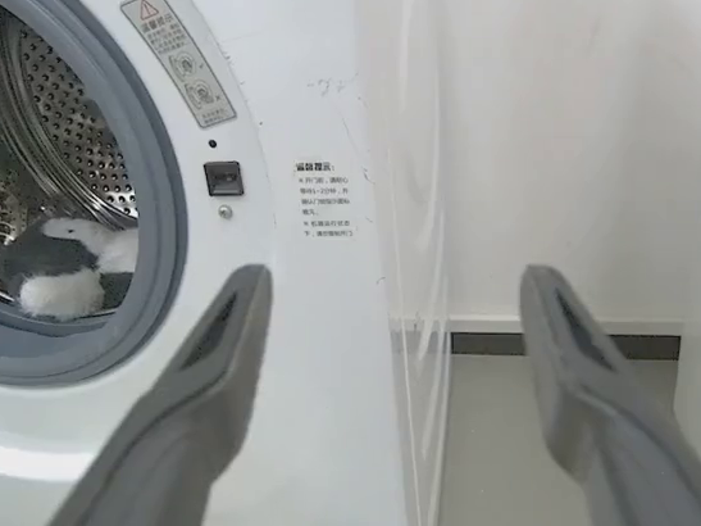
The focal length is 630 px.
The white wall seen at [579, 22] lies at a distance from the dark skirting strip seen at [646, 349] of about 50 centimetres.
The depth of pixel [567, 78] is 80 centimetres.
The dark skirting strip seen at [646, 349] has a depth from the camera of 94 centimetres.
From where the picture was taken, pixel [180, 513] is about 7 centimetres away.
